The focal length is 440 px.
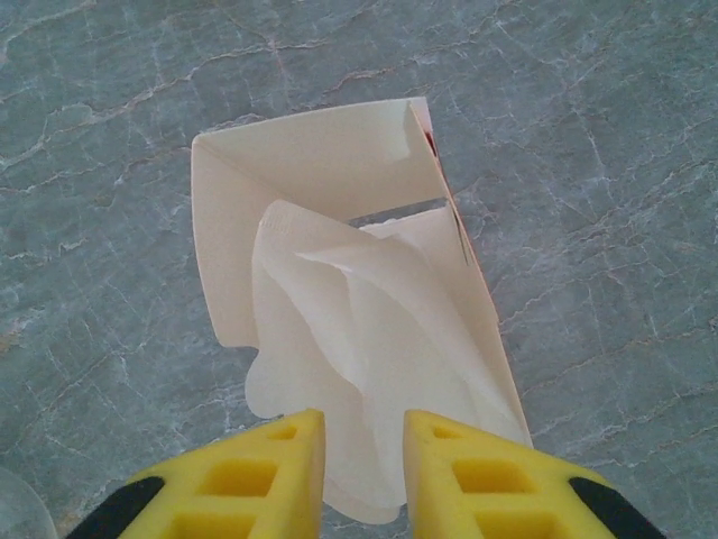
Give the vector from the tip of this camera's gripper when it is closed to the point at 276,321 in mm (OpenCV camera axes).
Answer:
(-22, -21, 18)

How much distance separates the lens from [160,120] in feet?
0.791

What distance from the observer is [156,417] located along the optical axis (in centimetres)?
22.0

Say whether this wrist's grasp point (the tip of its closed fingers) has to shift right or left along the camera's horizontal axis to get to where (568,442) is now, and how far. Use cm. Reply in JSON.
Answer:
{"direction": "right", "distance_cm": 9.4}

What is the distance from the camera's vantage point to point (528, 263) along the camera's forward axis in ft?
0.696

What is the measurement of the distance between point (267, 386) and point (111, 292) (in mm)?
160

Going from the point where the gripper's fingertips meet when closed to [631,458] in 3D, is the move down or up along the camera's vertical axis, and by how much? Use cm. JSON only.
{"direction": "down", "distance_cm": 5.2}

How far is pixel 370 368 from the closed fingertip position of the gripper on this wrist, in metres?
0.024

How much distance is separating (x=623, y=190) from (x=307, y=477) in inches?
8.25

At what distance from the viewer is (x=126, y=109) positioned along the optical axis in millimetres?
244

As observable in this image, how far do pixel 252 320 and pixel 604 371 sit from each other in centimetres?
17.1

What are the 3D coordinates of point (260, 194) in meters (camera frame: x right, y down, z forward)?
(-0.025, -0.018, 0.109)

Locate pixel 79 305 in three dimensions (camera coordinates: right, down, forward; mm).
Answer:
(-152, 21, 232)

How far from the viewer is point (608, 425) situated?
0.199 metres

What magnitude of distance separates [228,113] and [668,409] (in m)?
0.262

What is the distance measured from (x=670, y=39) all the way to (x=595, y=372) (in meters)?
0.171

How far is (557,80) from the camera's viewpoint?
0.730 feet

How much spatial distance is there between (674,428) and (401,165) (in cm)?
18.6

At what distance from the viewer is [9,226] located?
0.242 m

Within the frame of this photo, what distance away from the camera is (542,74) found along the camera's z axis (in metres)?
0.224

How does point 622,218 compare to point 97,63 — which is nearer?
point 622,218

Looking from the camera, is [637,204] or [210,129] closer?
[637,204]

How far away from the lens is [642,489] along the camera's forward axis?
7.66 inches

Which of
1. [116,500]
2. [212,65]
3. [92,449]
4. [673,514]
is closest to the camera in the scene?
[116,500]

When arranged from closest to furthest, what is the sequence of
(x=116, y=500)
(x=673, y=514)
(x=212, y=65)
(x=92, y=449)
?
1. (x=116, y=500)
2. (x=673, y=514)
3. (x=92, y=449)
4. (x=212, y=65)

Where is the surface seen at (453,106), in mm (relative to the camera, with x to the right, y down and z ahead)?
(47, -82, 226)
